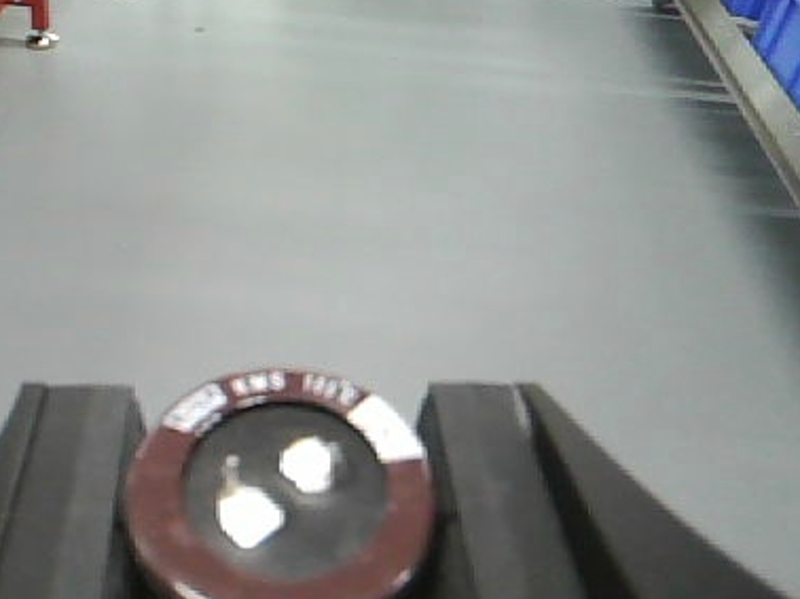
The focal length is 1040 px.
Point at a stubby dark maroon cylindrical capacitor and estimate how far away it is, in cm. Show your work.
Position in the image: (276, 494)
Opposite edges: (132, 542), (430, 542)
Apparent size = 430 - 132 = 298 px
True size ~ 2.8 cm
Depth = focal length * true size / apparent size = 1040 * 2.8 / 298 = 9.8 cm
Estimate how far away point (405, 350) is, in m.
1.720
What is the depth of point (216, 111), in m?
2.336
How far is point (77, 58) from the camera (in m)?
2.526
